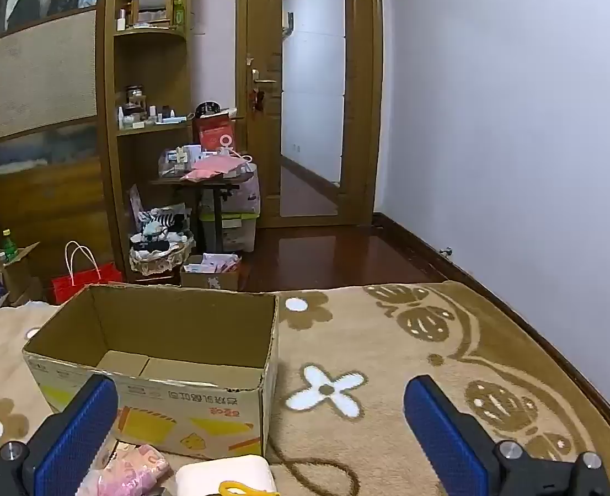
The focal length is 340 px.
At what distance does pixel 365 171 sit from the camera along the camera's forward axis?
2208 millimetres

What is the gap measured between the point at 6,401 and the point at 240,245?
1474 mm

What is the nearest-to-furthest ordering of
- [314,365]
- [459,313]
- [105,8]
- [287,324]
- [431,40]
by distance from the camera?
[314,365] → [287,324] → [459,313] → [105,8] → [431,40]

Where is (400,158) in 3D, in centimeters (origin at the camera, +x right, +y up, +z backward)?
(60.5, 56.8, -204.0)

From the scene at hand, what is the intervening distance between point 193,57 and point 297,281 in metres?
1.354

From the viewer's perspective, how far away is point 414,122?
184.2cm

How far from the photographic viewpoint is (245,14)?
161.4cm

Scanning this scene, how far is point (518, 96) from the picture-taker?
3.582 feet

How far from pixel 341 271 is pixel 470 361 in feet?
4.296

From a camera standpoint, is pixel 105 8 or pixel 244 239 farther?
pixel 244 239

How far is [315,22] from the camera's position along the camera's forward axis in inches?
69.96

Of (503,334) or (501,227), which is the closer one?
(503,334)

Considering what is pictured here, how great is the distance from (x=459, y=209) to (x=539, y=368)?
4.173 ft

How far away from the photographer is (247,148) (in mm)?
1921

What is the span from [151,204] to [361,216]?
138.2cm

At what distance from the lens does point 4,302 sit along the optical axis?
72.0cm

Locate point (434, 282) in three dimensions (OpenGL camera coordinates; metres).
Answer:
(0.682, -0.165, -1.685)

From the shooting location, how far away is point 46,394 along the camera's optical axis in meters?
0.250

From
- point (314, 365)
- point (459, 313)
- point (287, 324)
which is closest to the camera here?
point (314, 365)

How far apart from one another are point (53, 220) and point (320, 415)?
153.2cm

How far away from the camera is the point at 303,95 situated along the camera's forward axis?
76.78 inches

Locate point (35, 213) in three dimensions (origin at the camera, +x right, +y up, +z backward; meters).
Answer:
(-1.243, 0.195, -1.223)

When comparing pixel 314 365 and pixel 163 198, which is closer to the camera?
pixel 314 365
